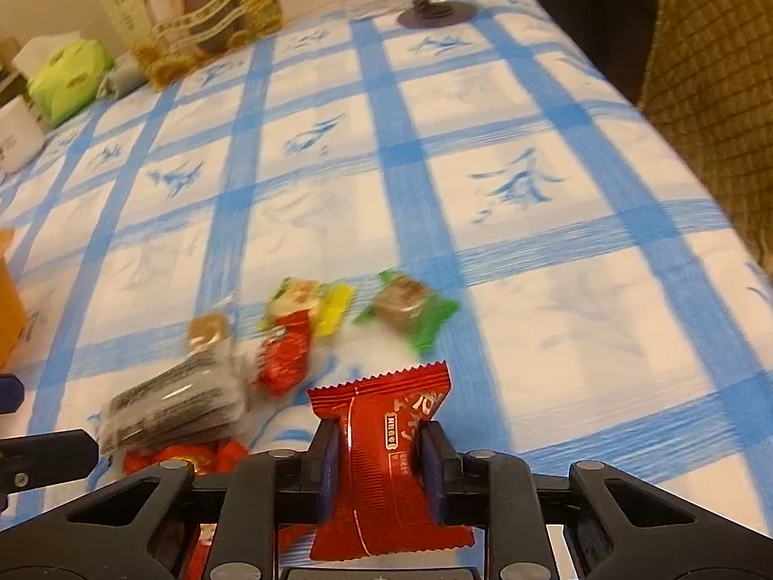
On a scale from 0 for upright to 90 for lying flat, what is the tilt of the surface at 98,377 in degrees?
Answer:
90
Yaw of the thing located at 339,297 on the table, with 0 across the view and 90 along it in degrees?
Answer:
69
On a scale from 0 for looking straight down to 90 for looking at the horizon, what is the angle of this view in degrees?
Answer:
41
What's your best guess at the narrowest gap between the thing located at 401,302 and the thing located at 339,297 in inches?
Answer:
0.7
